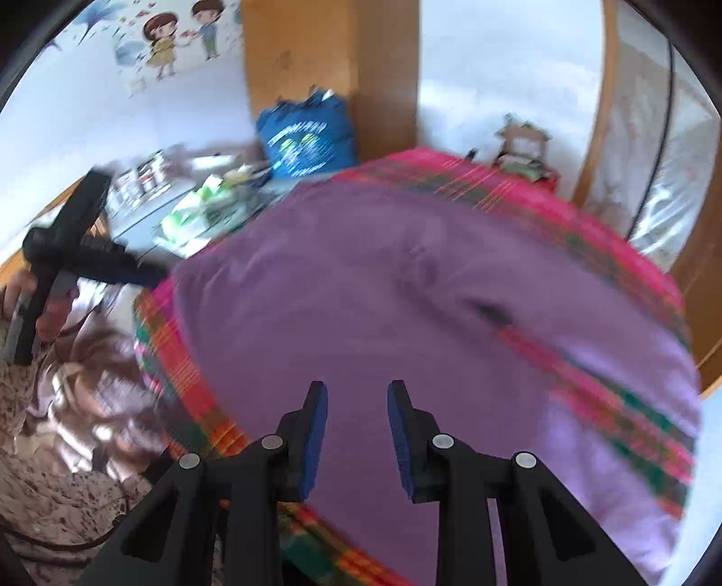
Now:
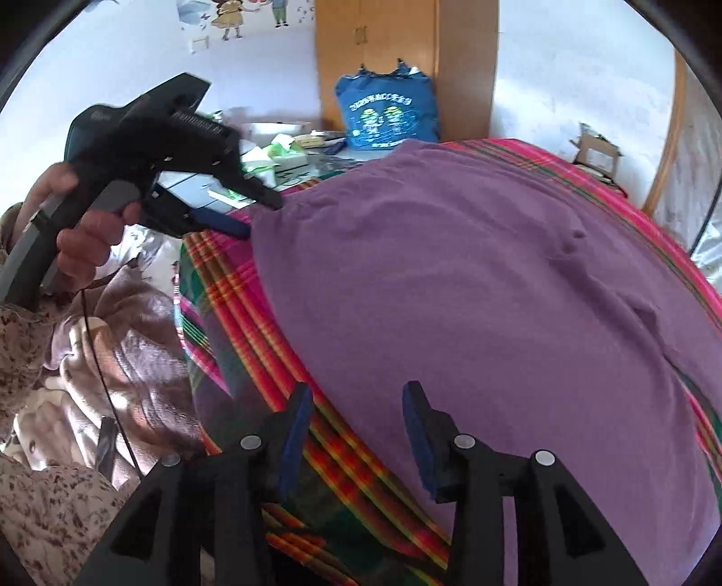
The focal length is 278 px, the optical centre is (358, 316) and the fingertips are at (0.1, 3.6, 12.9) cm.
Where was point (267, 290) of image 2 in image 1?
[184, 340]
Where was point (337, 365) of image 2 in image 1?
[234, 391]
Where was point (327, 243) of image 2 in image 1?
[222, 298]
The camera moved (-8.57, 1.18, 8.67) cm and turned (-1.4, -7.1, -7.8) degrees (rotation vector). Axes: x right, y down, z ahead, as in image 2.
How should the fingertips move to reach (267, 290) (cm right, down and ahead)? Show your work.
Match in image 1: (184, 340)
Lens distortion: too large to triangulate
Depth by eye ≈ 18.4 cm
Right of the camera ≈ -6.3 cm
Down from the camera ≈ -1.8 cm
Offset = (right, down, depth) − fingertips = (-6.3, -1.8, 18.4) − (0.1, 3.6, 12.9) = (-6.4, -5.4, 5.5) cm
Is that point where the fingertips would close? no
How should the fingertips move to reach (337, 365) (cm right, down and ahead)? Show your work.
Match in image 1: (234, 391)
Lens distortion: too large to triangulate
Depth by eye ≈ 14.7 cm
Right of the camera = (x − centre x) × depth ÷ focal length = (337 − 358) × 14.7 ÷ 278 = -1.1 cm
Down from the camera = (y − centre y) × depth ÷ focal length = (365 − 316) × 14.7 ÷ 278 = 2.6 cm
Offset = (right, down, depth) − fingertips = (-1.1, 2.6, 14.7) − (0.1, 3.6, 12.9) = (-1.2, -1.0, 1.8) cm
Is that point where the fingertips would close? no
